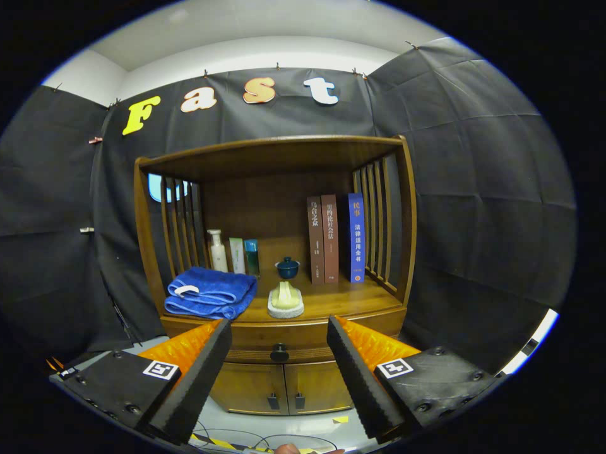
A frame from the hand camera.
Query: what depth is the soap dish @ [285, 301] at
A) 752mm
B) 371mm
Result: B
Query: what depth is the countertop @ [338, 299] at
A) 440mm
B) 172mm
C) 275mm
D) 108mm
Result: A
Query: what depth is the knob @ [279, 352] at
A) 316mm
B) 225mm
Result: A
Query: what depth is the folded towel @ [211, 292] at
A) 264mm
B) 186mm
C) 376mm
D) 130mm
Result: C
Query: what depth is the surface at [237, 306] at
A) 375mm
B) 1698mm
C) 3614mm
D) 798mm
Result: A
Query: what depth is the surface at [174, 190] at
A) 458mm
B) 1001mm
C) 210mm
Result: A
